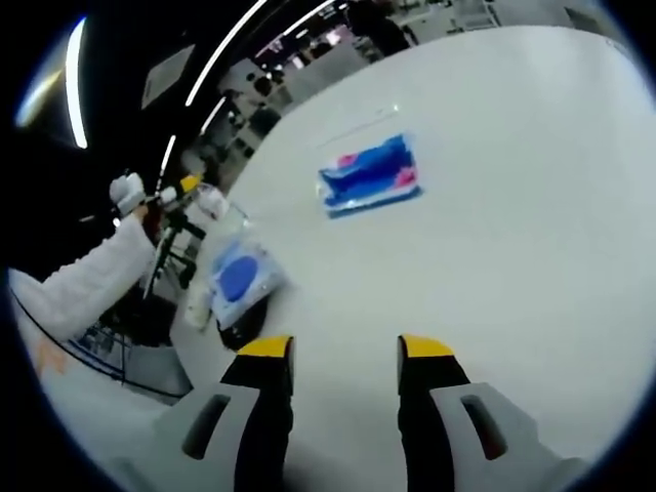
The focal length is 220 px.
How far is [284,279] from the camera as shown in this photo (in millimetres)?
277

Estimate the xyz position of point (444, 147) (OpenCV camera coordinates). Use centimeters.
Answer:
(12.5, -11.1, 22.2)

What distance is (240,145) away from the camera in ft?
12.714

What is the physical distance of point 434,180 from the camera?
0.686 feet

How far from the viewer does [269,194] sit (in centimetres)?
47.4

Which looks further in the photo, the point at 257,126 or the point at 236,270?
the point at 257,126

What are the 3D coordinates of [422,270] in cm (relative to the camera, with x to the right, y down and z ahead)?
(6.9, 2.6, 17.0)

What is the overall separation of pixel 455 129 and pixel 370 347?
269 millimetres

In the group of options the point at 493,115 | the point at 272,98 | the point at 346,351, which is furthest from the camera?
the point at 272,98

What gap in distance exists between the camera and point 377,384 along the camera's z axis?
13.9 cm

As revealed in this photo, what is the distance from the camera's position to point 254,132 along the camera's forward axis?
356.2 cm

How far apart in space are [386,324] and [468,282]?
7.3cm

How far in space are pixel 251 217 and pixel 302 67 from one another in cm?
357.2

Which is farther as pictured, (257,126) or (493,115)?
(257,126)

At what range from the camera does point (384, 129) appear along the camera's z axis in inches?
12.63

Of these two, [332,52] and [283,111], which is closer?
[332,52]

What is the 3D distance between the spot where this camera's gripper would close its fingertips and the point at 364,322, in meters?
0.054

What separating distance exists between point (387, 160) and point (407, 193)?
0.049 metres

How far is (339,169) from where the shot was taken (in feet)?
0.948

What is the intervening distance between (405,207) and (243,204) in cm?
49.9

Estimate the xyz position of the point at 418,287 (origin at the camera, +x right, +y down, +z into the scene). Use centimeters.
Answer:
(6.4, 3.9, 16.5)

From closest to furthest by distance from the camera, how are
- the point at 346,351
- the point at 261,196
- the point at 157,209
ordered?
the point at 346,351, the point at 157,209, the point at 261,196

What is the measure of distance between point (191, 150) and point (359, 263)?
17.123ft

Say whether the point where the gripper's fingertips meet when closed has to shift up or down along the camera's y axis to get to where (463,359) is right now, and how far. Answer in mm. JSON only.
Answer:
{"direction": "down", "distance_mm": 27}

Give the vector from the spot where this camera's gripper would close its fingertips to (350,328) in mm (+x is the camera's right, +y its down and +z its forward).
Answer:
(-2, 25, 55)

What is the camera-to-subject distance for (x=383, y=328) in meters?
0.164

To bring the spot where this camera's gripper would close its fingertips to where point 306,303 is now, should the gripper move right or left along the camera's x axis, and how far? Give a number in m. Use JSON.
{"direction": "left", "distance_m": 0.048}
